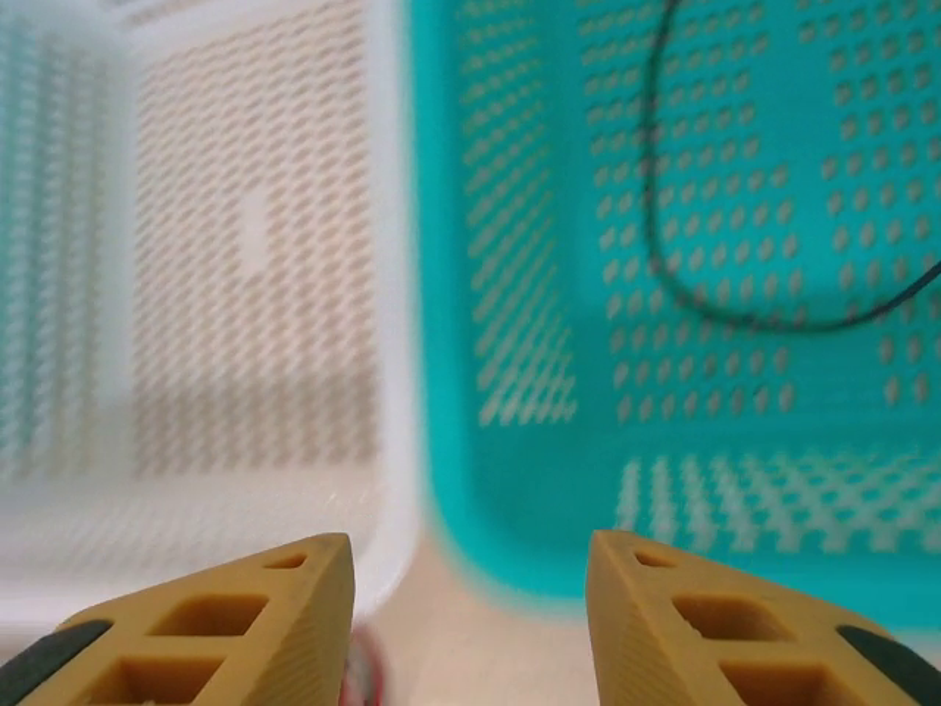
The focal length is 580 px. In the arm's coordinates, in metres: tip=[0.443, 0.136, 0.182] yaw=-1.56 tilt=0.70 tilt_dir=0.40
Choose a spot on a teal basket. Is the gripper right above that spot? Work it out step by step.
Teal basket: at (590, 405)
Where the gripper would land: (560, 507)
Gap right in the image ~ 0.001 m
Gap up in the image ~ 0.036 m
Image right, in the arm's axes = (cos(yaw), sin(yaw)) = (cos(-1.56), sin(-1.56)) = (0.011, -1.000)
Image up, in the arm's axes = (-sin(yaw), cos(yaw)) = (1.000, 0.011)
Move = gap right * image right + gap up * image up = 0.001 * (0.011, -1.000) + 0.036 * (1.000, 0.011) = (0.036, -0.001) m
Target = tip + move = (0.443, 0.136) + (0.036, -0.001) = (0.479, 0.135) m
Distance to move = sqrt(0.036**2 + (-0.001)**2) = 0.036 m
Lined up (within 0.02 m)? 0.036 >= 0.02, so no
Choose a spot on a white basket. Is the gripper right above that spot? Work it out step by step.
White basket: at (208, 356)
Where the gripper would land: (560, 507)
Gap right in the image ~ -0.204 m
Gap up in the image ~ 0.067 m
Image right, in the arm's axes = (cos(yaw), sin(yaw)) = (cos(-1.56), sin(-1.56)) = (0.011, -1.000)
Image up, in the arm's axes = (-sin(yaw), cos(yaw)) = (1.000, 0.011)
Move = gap right * image right + gap up * image up = -0.204 * (0.011, -1.000) + 0.067 * (1.000, 0.011) = (0.065, 0.205) m
Target = tip + move = (0.443, 0.136) + (0.065, 0.205) = (0.508, 0.341) m
Distance to move = sqrt(0.065**2 + 0.205**2) = 0.215 m
Lined up (within 0.02 m)? 0.215 >= 0.02, so no
